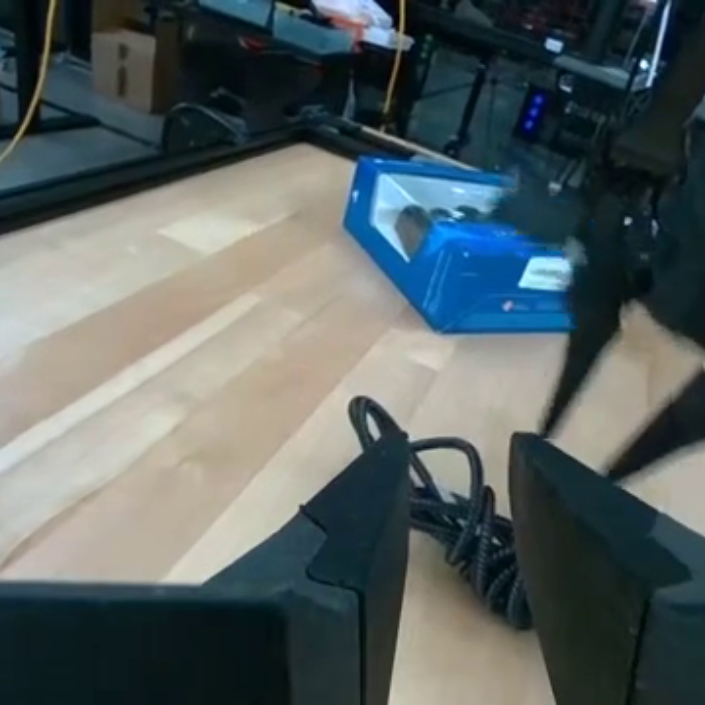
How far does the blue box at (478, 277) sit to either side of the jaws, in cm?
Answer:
right 4.7 cm
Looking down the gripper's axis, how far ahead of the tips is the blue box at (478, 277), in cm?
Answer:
roughly 34.5 cm
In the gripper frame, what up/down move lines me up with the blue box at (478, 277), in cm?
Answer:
down 4.4 cm
